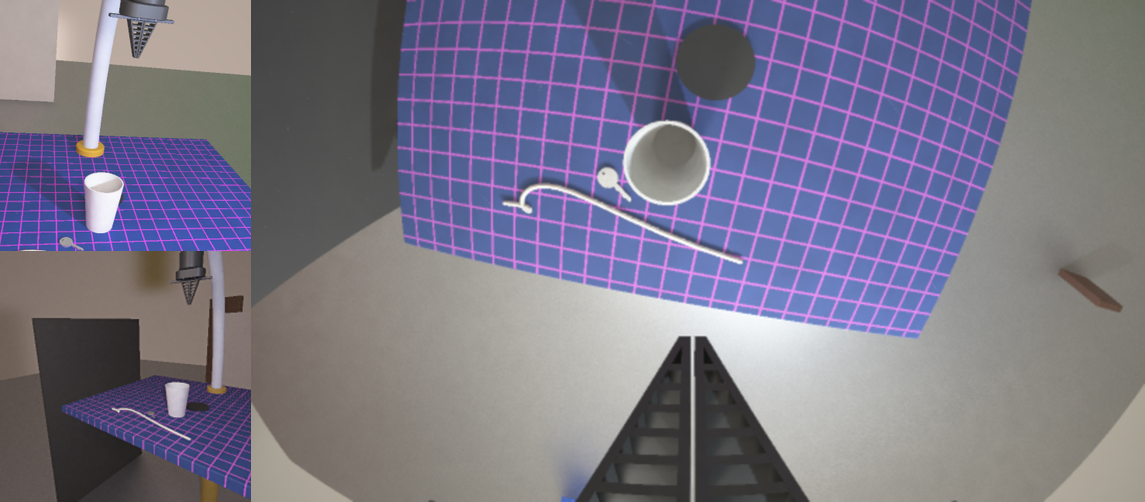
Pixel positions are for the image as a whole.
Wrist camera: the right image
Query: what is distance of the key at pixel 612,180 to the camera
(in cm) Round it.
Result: 50 centimeters.
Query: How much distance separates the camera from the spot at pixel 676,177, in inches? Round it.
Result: 18 inches.
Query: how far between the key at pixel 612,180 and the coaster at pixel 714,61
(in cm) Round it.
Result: 20 centimeters.
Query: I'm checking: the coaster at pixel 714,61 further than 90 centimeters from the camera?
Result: No.
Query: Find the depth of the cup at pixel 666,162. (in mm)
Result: 492 millimeters.
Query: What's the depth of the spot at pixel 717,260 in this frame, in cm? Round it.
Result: 55 centimeters.
